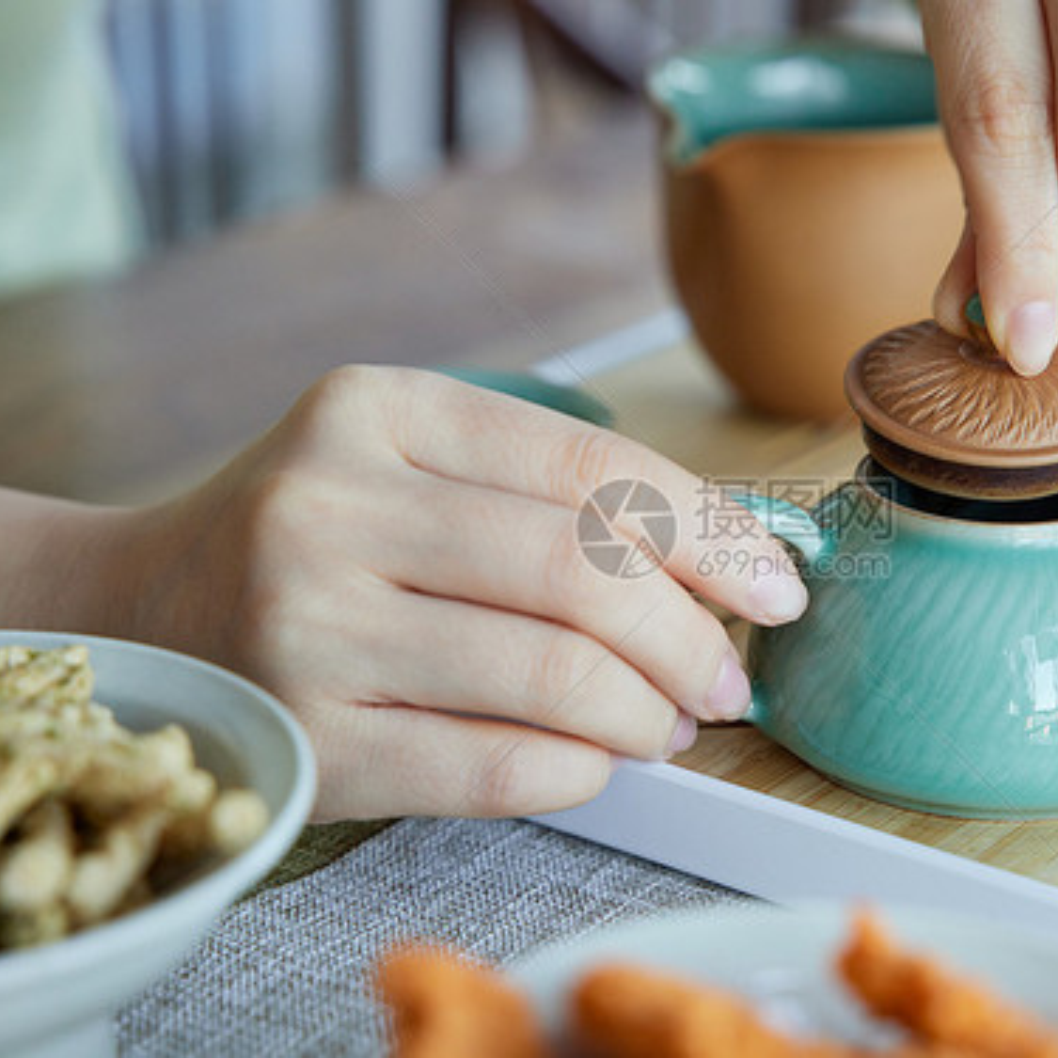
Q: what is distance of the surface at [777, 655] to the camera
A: 54 cm
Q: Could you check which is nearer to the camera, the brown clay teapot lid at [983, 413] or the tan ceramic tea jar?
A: the brown clay teapot lid
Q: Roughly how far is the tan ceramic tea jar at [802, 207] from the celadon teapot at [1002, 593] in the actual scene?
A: 20 cm
